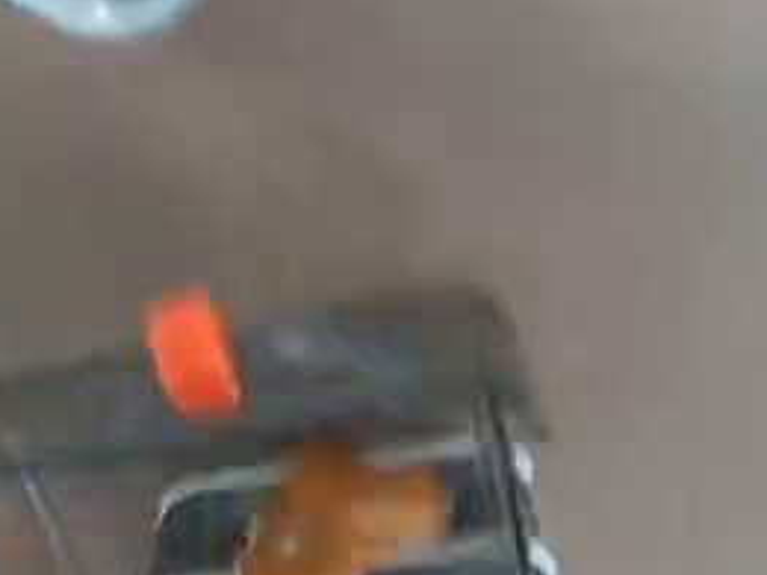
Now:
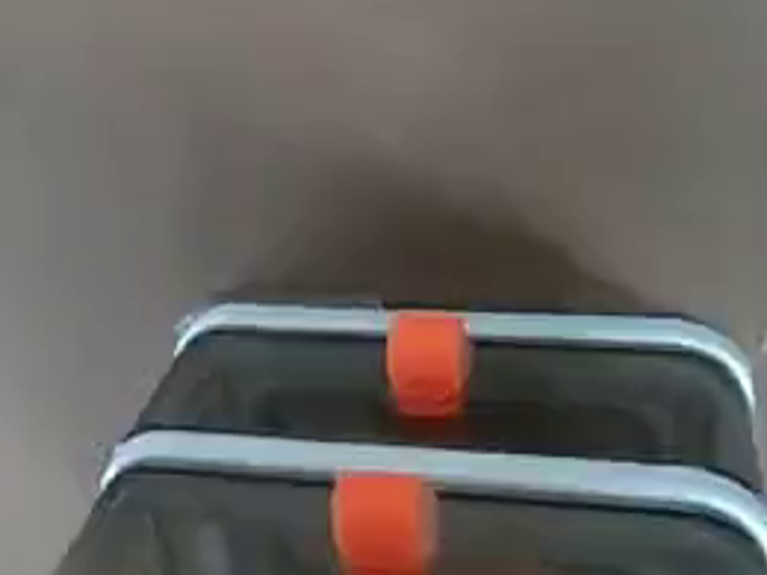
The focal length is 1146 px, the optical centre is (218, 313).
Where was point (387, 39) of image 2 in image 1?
[268, 306]
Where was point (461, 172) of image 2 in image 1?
[328, 374]
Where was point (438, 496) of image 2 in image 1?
out of view
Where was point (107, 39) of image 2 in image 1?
[88, 331]
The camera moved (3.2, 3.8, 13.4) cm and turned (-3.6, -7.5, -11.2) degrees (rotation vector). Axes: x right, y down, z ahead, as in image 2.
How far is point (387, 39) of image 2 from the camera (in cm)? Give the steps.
Same point in image 1: (268, 306)
Lens distortion: small
With the camera's turn undone = (268, 306) rotated by (3.6, 7.5, 11.2) degrees = (427, 258)
Parallax in y = 258 - 39 = 219 px
Pixels from centre = 258 - 313 = -55 px
Depth = (focal length × move down - pixels from centre × move ahead) / parallax = (1146 × 3.8 - (-55) × 13.4) / 219 = (4354.8 - (-737)) / 219 = 5091.8 / 219 = 23.3 cm
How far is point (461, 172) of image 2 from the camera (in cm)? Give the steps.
Same point in image 1: (328, 374)
Lens distortion: small
With the camera's turn undone = (328, 374) rotated by (3.6, 7.5, 11.2) degrees = (474, 338)
Parallax in y = 338 - 172 = 166 px
Pixels from centre = 338 - 313 = 25 px
Depth = (focal length × move down - pixels from centre × move ahead) / parallax = (1146 × 3.8 - 25 × 13.4) / 166 = (4354.8 - 335) / 166 = 4019.8 / 166 = 24.2 cm
